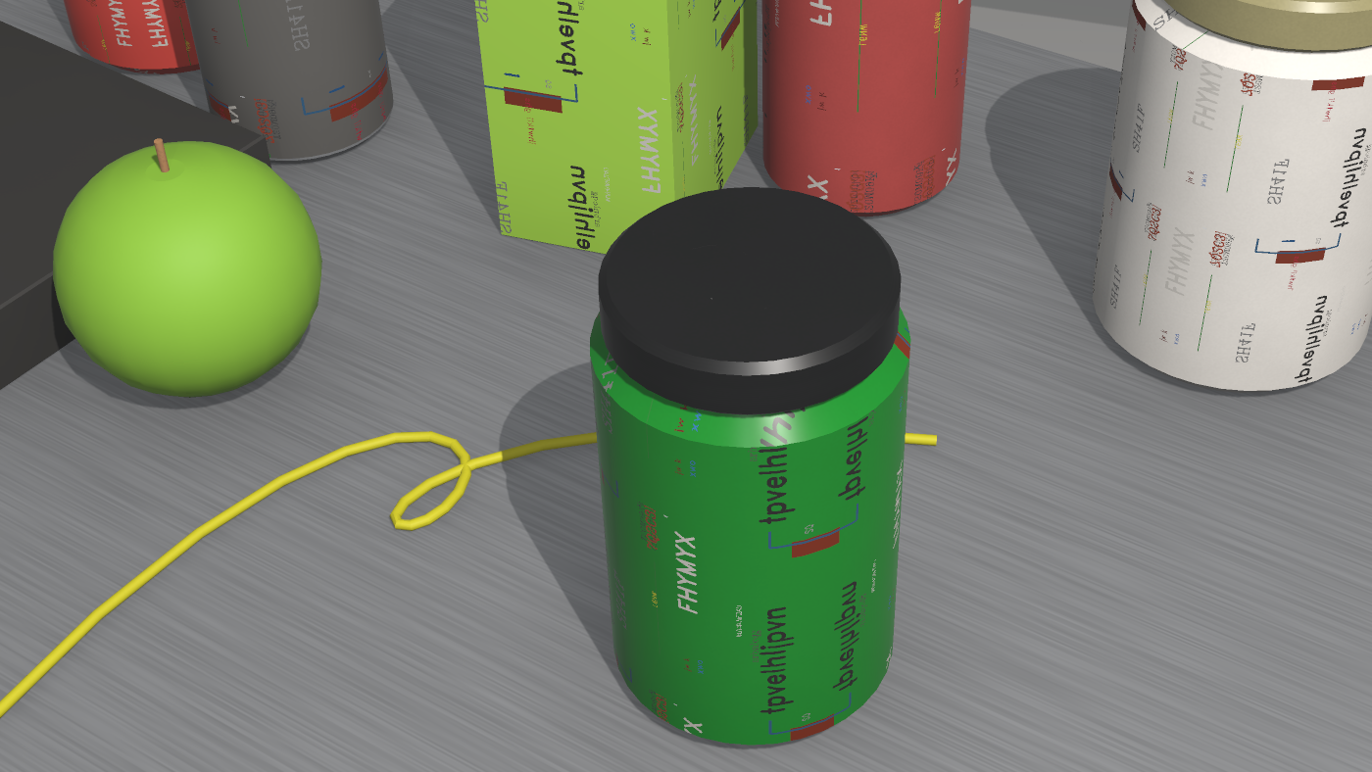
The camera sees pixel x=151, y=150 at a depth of 59 centimeters.
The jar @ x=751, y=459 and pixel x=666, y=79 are 21 centimeters apart.
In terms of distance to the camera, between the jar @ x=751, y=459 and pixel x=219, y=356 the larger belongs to pixel x=219, y=356.
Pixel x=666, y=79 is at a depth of 60 centimeters.
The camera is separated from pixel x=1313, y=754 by 49 centimeters.
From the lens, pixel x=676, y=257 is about 45 centimeters away.
